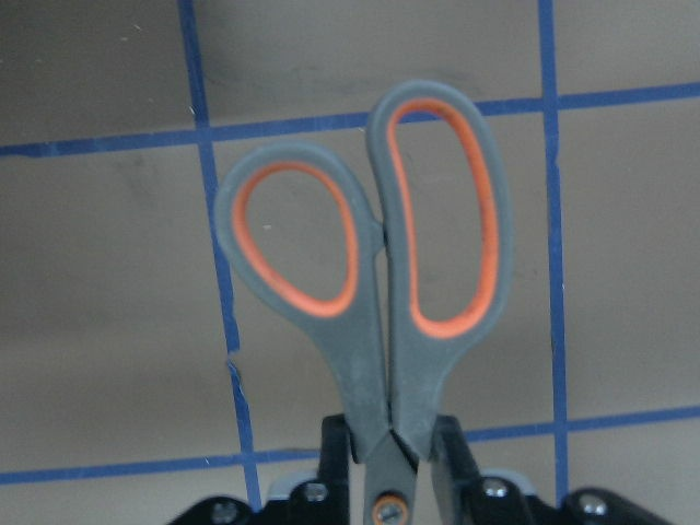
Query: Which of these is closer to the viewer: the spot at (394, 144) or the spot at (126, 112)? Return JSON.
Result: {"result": "spot at (394, 144)"}
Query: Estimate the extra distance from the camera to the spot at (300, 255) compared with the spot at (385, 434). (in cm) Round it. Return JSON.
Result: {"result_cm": 22}
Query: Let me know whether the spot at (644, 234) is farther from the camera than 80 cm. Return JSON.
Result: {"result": false}
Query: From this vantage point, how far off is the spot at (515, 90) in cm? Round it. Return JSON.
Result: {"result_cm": 35}
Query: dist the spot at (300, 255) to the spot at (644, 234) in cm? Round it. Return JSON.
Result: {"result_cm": 25}
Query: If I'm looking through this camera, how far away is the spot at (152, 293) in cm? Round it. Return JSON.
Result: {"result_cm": 37}
